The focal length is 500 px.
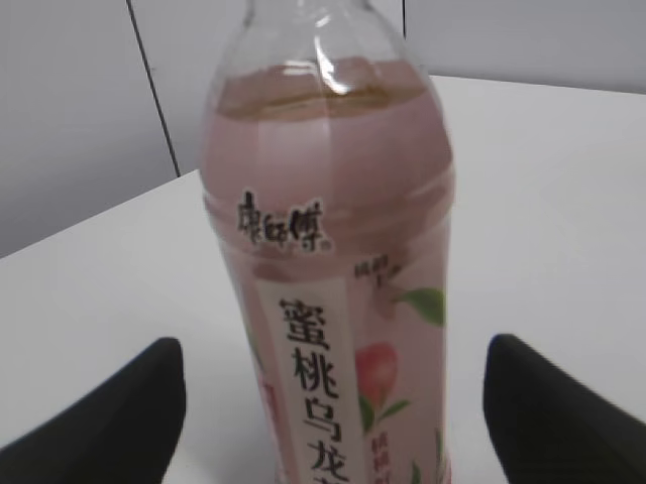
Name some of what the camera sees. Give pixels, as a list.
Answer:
- bottle (333,202)

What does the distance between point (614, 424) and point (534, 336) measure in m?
0.196

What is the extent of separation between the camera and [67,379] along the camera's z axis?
274 mm

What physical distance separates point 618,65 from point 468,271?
0.425m

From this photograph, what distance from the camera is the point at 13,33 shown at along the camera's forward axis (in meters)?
0.451

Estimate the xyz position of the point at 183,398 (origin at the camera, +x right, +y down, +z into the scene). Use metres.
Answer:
(-0.033, 0.041, 0.119)

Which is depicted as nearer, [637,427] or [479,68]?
[637,427]

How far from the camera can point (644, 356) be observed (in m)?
0.243

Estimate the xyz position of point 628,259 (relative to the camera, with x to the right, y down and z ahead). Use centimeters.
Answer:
(18.8, 2.1, 30.9)

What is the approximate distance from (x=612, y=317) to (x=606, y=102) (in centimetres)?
36.4

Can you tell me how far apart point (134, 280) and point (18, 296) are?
81 mm

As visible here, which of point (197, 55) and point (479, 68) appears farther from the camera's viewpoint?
point (479, 68)

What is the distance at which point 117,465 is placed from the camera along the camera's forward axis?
0.085 meters

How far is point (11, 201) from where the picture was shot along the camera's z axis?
1.605 feet

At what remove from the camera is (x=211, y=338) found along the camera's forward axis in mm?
289

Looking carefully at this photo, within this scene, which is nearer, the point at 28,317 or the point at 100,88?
the point at 28,317

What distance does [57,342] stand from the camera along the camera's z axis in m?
0.303

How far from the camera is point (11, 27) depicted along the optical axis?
0.449 meters
